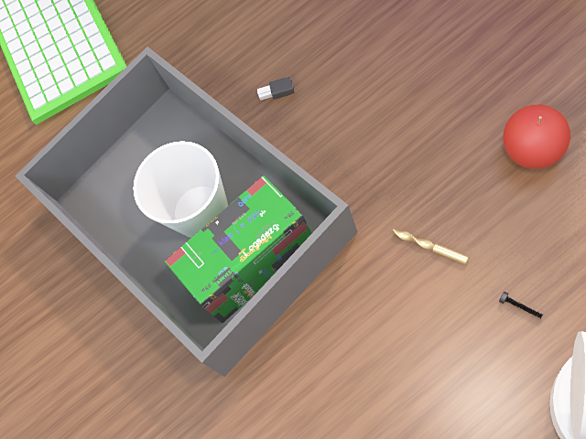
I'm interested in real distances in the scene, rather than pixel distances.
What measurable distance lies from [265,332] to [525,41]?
0.42m

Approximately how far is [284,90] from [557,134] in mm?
299

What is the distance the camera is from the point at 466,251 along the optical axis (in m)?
0.76

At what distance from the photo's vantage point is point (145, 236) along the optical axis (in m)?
0.83

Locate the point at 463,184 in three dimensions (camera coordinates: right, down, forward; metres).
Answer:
(0.176, -0.036, 0.787)

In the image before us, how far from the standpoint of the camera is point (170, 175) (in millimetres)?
809

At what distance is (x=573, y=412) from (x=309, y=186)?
313mm

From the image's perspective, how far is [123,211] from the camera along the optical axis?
852 mm

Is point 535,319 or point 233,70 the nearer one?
point 535,319

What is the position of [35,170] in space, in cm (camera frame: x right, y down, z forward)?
(-27.6, -5.3, 81.7)

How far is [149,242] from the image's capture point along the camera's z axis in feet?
2.73

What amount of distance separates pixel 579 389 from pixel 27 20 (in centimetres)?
77.7

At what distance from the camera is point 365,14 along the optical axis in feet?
2.91

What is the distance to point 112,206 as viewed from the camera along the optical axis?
0.86m

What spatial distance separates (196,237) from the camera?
2.425 feet

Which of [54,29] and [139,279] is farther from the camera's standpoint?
[54,29]

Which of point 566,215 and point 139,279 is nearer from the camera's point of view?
point 566,215
